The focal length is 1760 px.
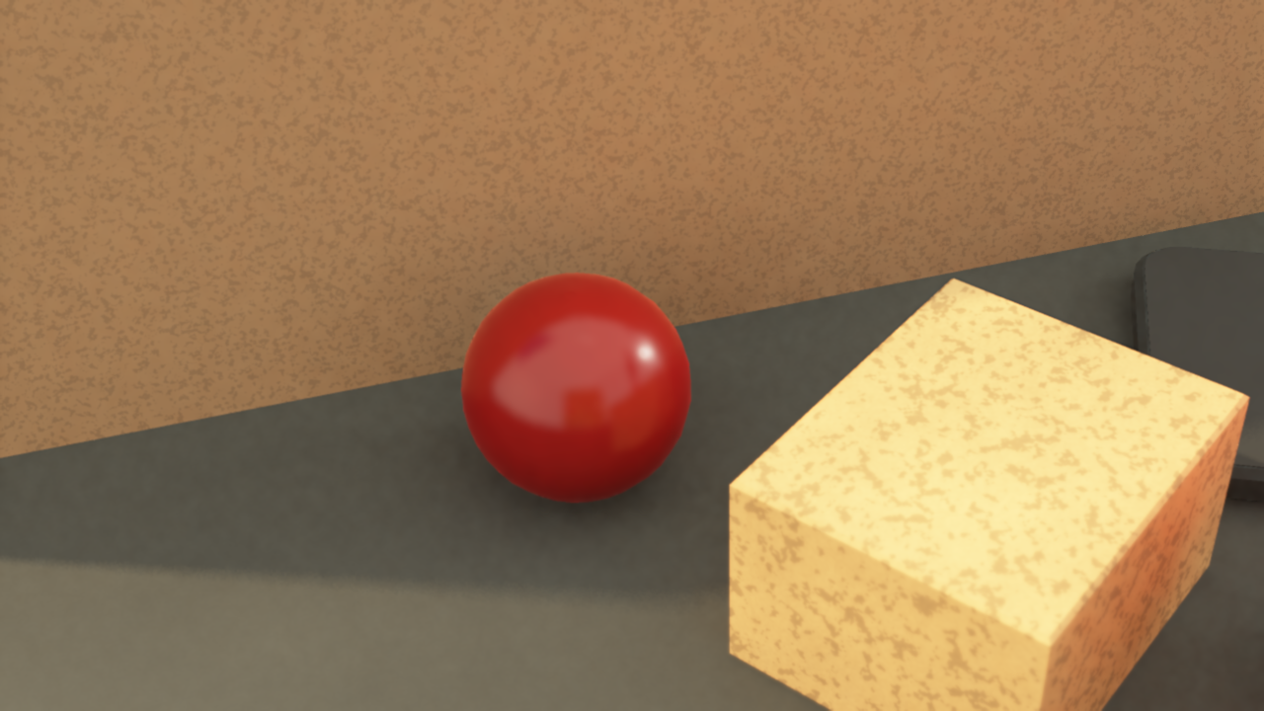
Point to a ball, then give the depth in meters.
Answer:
(576,387), 0.307 meters

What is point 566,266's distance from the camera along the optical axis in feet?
1.181

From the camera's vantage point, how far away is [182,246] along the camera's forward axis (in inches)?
13.12

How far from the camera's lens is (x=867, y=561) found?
267 mm

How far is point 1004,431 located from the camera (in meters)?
0.286

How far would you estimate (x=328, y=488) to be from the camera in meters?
0.341

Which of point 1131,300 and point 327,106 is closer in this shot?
point 327,106

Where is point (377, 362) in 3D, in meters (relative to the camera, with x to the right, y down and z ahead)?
(-0.052, 0.002, 0.362)

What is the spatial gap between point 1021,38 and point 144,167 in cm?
17.4

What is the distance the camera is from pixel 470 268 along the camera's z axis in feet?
1.161

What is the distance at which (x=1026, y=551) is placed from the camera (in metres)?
0.264

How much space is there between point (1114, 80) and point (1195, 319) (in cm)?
5.3

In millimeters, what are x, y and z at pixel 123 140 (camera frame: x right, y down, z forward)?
(-91, -39, 317)

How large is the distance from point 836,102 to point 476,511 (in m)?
0.109

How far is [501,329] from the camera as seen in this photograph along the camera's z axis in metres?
0.316

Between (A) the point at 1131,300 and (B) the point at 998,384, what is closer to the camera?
(B) the point at 998,384

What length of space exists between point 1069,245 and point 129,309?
0.665ft

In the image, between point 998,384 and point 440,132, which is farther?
point 440,132
